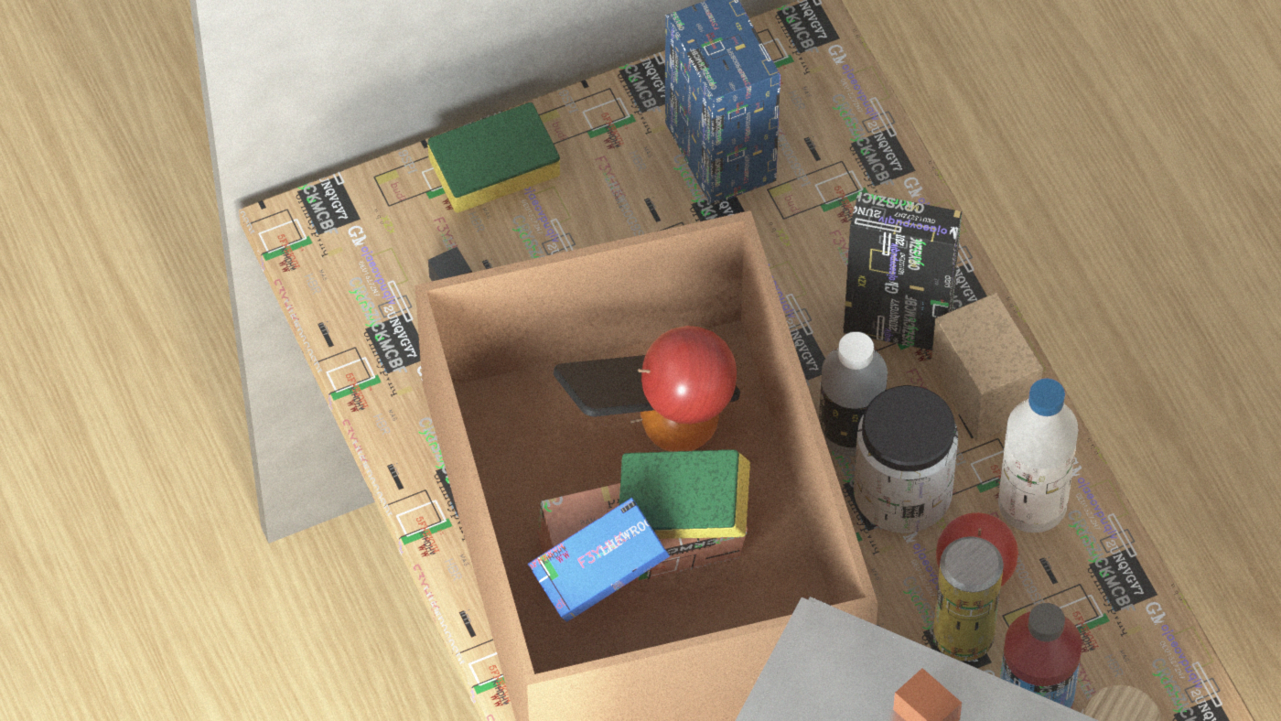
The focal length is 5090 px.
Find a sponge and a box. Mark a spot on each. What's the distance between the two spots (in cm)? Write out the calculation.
Sponge: at (493, 156), depth ≈ 461.5 cm
Box: at (984, 364), depth ≈ 444.0 cm
Gap across the image ≈ 47.2 cm
Depth gap = 461.5 − 444.0 = 17.5 cm
Distance = √(gap across the image² + depth gap²) = √(47.2² + 17.5²) = 50.3 cm
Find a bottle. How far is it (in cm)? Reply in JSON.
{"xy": [849, 390], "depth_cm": 440.3}
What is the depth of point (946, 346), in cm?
446.7
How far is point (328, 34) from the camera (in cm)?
448.3
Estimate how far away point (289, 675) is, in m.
5.106
